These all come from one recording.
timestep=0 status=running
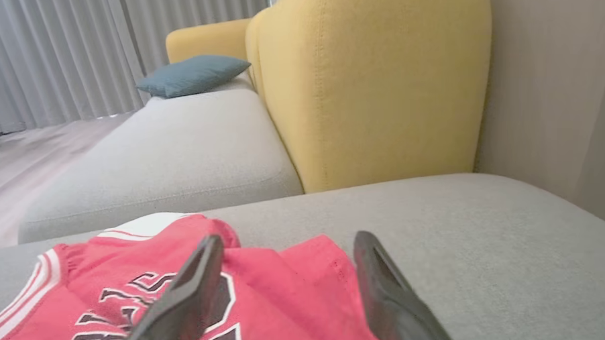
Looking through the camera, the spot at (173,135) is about 0.870 meters away.
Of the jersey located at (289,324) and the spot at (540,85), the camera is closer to the jersey located at (289,324).
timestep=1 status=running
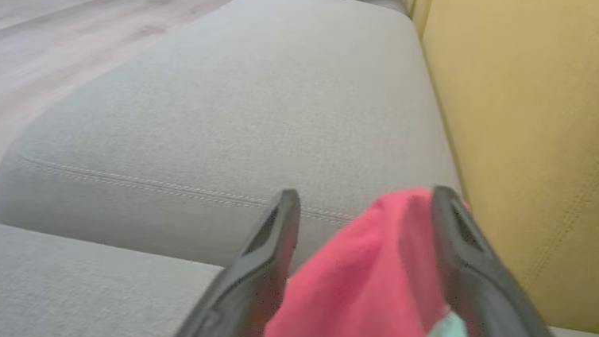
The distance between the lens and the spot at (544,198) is 0.346 meters.
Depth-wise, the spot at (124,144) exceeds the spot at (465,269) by 0.388 meters.
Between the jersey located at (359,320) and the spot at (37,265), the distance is 0.277 meters.
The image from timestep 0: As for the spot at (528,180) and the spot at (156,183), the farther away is the spot at (156,183).
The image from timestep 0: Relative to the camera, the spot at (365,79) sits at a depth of 0.530 meters.
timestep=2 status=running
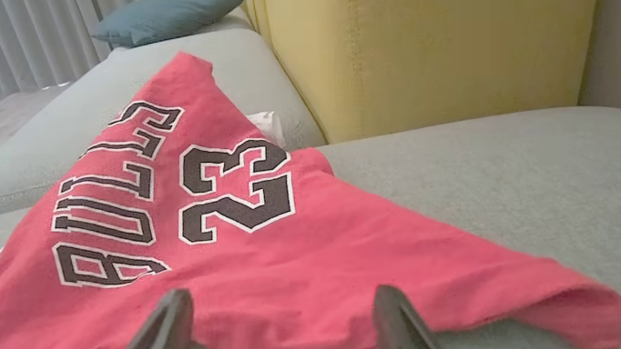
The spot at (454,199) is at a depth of 0.306 meters.
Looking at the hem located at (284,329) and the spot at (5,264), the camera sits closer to the hem located at (284,329).
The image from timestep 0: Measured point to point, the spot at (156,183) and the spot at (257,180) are 0.195 meters apart.
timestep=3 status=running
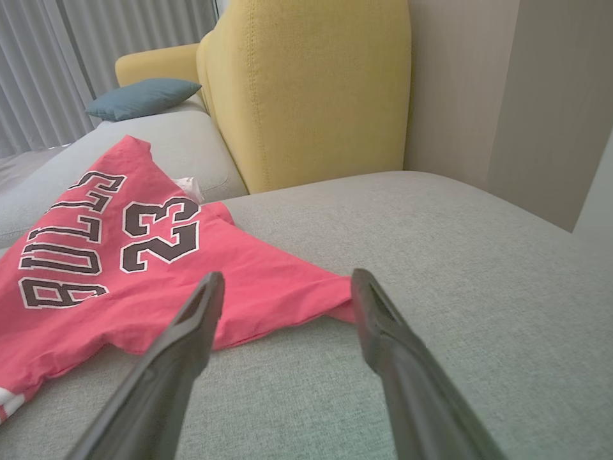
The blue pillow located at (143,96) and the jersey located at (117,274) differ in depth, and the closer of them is the jersey.
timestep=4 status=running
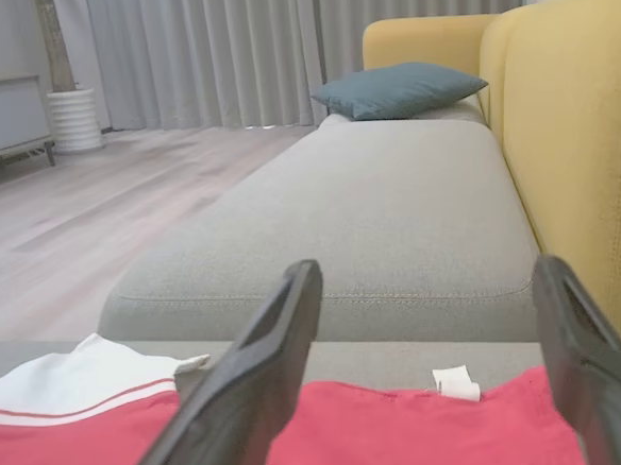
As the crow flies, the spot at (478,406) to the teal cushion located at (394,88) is 1.475 meters.
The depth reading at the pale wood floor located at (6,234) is 2.108 meters.
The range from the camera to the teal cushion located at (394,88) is 1.667 meters.
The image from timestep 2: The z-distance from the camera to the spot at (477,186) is 0.320 meters.
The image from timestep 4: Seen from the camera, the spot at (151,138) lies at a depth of 3.819 meters.
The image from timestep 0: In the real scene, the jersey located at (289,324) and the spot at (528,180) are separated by 0.511 meters, point to point.
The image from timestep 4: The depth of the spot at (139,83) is 4.113 meters.
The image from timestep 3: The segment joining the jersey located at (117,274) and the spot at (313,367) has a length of 0.195 meters.
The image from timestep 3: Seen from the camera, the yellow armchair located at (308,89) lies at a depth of 0.529 meters.
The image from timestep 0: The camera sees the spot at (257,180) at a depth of 0.639 meters.
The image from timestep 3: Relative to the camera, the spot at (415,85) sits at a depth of 0.606 meters.
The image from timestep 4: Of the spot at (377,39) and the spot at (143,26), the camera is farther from the spot at (143,26).
